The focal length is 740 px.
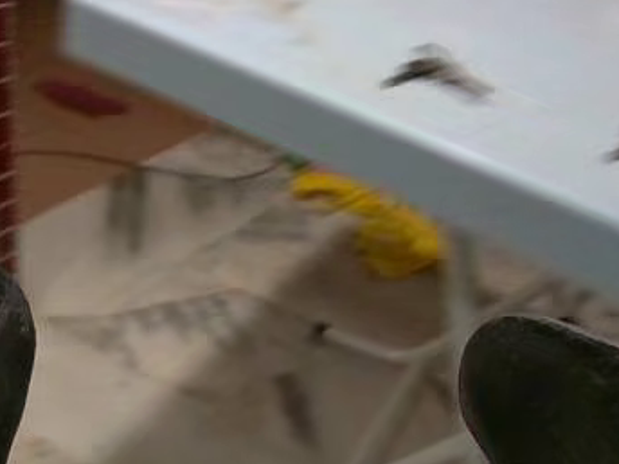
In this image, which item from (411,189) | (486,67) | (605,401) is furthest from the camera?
(486,67)

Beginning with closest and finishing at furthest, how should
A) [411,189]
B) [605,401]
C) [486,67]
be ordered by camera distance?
[605,401], [411,189], [486,67]

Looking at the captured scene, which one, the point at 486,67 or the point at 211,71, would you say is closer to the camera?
the point at 211,71

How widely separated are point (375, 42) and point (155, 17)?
5.76 inches

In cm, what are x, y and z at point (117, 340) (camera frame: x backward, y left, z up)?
(-117.7, 31.8, -18.0)

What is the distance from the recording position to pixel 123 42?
0.456 meters

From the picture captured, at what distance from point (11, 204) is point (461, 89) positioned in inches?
30.62

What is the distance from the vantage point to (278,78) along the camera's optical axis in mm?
428

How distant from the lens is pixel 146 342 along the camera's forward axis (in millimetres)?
1189

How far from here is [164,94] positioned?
0.458m

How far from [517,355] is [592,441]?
18mm

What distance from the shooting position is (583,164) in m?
0.418

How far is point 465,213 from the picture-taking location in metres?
0.406

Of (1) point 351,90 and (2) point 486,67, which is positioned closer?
(1) point 351,90

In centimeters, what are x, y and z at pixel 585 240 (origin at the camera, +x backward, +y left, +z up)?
(-38.4, -13.5, -0.5)

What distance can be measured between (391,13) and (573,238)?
249 mm

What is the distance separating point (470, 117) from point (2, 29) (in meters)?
0.679

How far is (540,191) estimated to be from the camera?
386 mm

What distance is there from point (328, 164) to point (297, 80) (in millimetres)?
52

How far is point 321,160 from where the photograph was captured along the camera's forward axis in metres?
0.431

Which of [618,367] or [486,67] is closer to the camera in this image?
[618,367]

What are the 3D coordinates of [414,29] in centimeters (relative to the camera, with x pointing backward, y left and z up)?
(-54.1, -7.2, 14.2)

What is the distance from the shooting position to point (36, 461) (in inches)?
37.63
